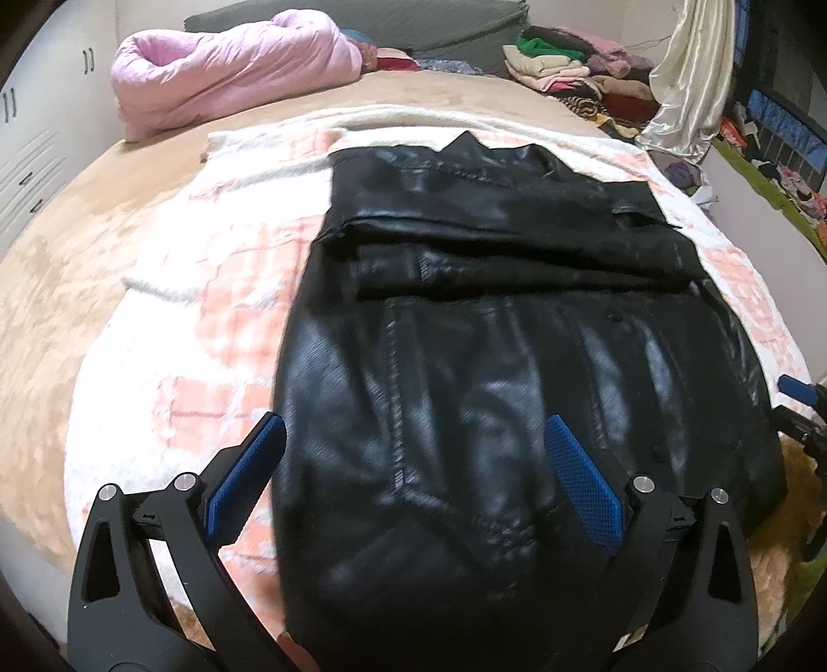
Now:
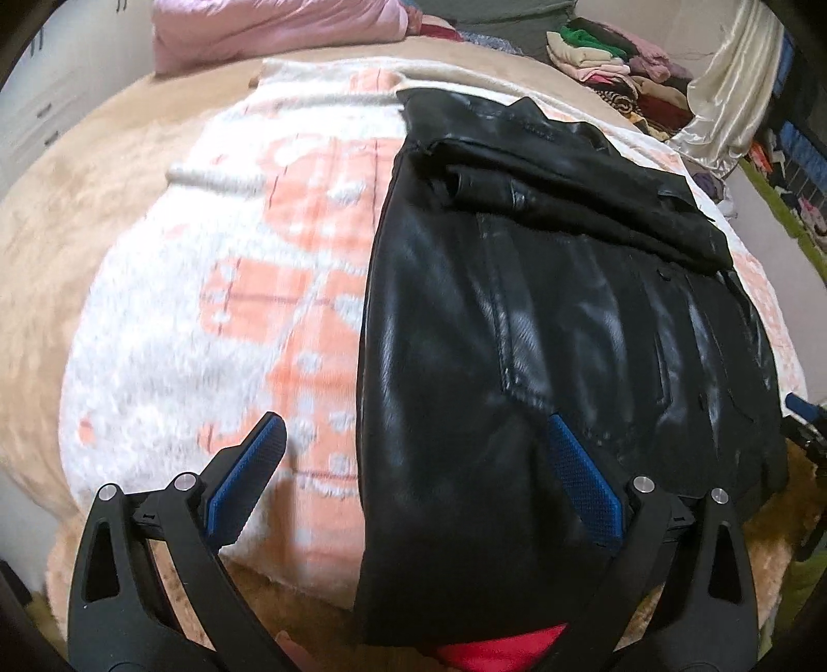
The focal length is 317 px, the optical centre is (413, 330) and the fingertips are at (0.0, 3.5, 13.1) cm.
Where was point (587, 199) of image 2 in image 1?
[518, 249]
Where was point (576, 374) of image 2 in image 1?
[478, 464]
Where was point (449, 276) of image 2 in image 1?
[344, 382]
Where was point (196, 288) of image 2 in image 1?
[148, 405]
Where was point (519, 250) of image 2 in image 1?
[421, 338]
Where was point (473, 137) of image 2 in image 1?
[385, 209]
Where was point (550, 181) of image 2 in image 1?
[468, 241]
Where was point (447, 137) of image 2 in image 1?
[358, 216]
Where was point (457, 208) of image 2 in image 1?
[364, 297]
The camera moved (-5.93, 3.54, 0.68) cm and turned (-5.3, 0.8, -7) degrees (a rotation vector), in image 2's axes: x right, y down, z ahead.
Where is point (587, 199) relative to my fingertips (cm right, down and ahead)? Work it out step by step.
Same point in image 1: (518, 249)
Lens distortion: too large to triangulate
Depth by eye ≈ 21.4 cm
Right of the camera ≈ 14.2 cm
Down from the camera ≈ -10.7 cm
Offset = (right, down, depth) − fingertips = (14.2, -10.7, 21.4) − (0.0, 3.5, 13.1) = (14.2, -14.2, 8.3) cm
Is that point where the fingertips would close? no
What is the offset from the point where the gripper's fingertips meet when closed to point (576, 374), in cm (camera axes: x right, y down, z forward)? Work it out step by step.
Same point in image 1: (478, 464)
Lens distortion: too large to triangulate
Depth by eye ≈ 14.5 cm
Right of the camera ≈ 8.3 cm
Down from the camera ≈ 2.2 cm
Offset = (right, down, depth) − fingertips = (8.3, 2.2, 14.5) − (0.0, 3.5, 13.1) = (8.3, -1.3, 1.4) cm
Is that point where the fingertips would close? no
